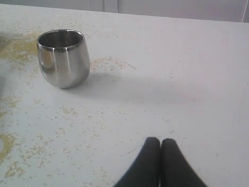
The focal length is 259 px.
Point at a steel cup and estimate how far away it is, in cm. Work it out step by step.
Location: (64, 58)
Endpoints: (59, 30), (67, 88)
Apparent size = √((67 - 59)² + (88 - 30)²) = 59 px
Physical size ≈ 9.6 cm
Distance from the camera = focal length × physical size / apparent size = 259 × 9.6 / 59 = 42.1 cm
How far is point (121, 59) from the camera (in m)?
0.518
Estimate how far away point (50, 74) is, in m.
0.405
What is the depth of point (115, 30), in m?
0.634
